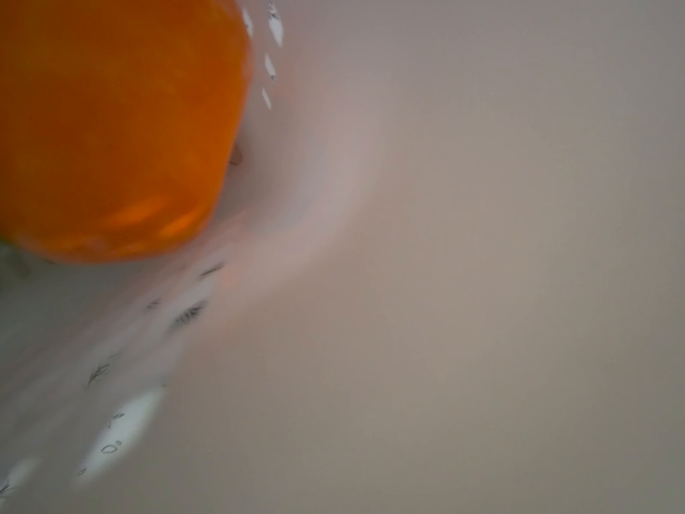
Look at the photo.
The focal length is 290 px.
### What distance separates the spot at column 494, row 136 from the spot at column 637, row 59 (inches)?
That's roughly 2.7 in.

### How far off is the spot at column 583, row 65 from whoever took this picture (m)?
The depth is 0.110 m.

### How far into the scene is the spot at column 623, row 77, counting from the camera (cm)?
The depth is 11.2 cm.

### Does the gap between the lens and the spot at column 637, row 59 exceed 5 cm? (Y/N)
Y.

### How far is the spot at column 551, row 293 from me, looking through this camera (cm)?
Roughly 12.2 cm from the viewpoint.

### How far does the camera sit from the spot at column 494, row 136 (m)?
That's 0.111 m.

